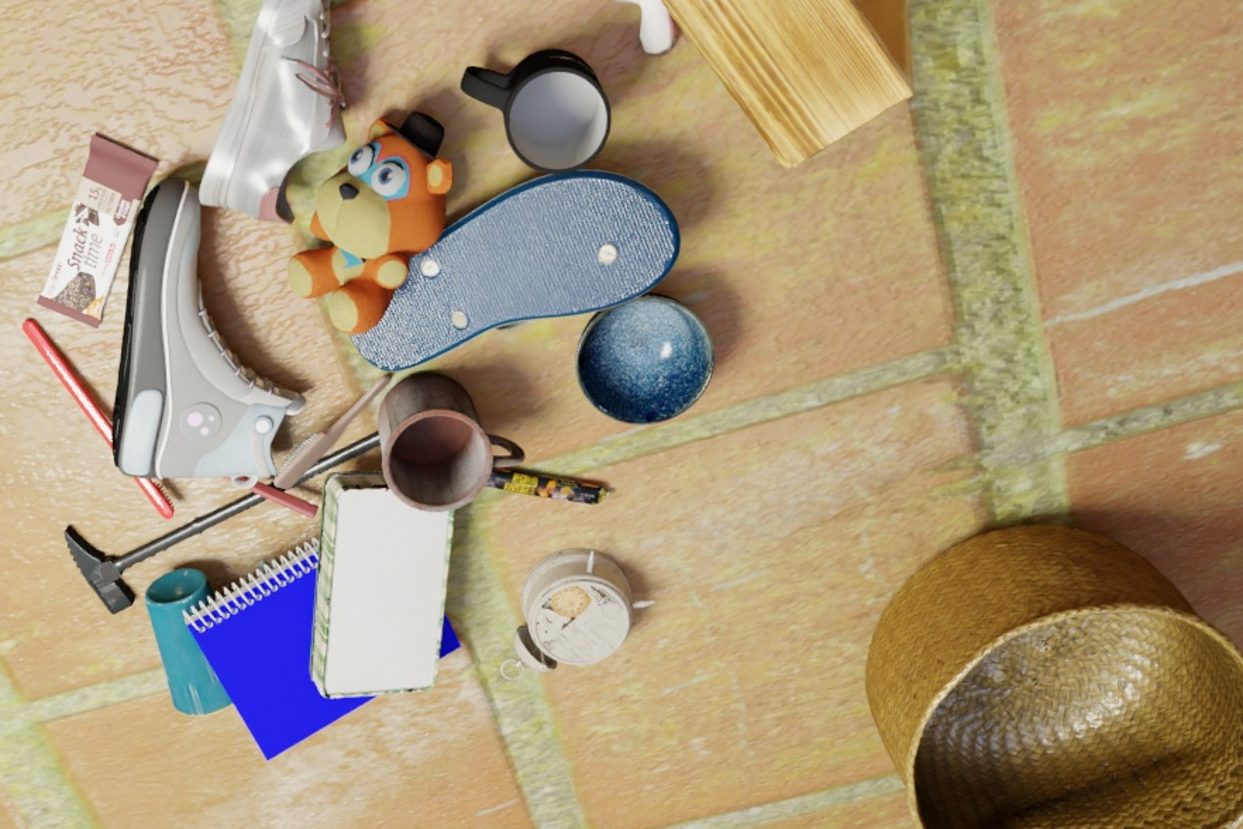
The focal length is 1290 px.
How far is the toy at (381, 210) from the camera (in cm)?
101.7
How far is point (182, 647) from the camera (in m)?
1.159
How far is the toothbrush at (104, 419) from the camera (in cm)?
113.9
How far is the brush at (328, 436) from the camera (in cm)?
112.3
